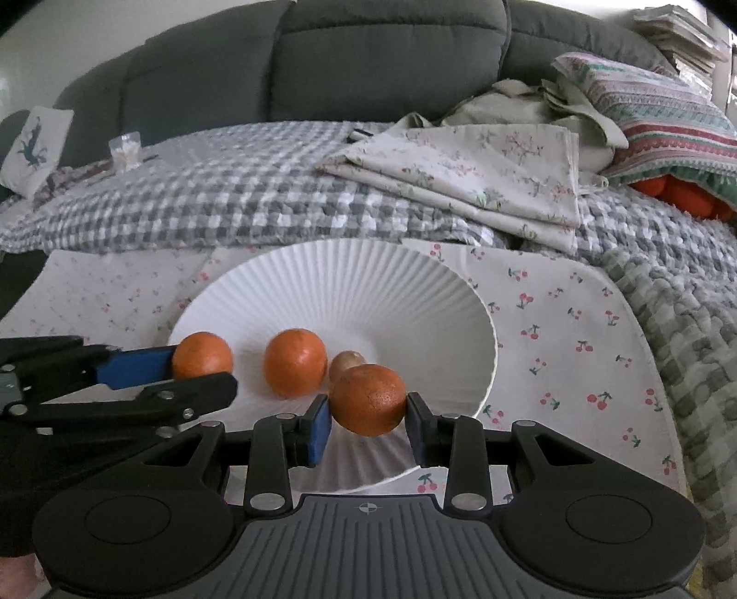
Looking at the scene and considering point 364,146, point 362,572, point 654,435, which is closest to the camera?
point 362,572

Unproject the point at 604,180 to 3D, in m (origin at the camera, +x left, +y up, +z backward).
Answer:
(-0.307, 0.180, -0.346)

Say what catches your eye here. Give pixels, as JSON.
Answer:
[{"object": "small brown fruit", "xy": [347, 362]}]

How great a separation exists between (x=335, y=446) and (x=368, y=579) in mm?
140

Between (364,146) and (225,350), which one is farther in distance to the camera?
(364,146)

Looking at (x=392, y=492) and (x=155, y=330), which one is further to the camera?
(x=155, y=330)

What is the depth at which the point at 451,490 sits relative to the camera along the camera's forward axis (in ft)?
0.200

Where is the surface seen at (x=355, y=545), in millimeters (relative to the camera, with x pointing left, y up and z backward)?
(2, -36, -47)

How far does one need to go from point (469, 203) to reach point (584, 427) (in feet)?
0.838

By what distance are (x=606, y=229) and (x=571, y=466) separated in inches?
14.48

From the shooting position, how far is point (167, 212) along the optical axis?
1.241 ft

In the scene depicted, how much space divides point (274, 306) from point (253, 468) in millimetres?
208

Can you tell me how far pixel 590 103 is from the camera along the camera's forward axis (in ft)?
1.251

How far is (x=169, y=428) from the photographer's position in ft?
0.352

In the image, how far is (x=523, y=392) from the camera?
8.23 inches

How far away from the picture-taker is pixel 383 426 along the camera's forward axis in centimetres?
12.9

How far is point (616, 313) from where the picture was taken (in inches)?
9.01

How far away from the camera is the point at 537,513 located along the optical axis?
0.049 m
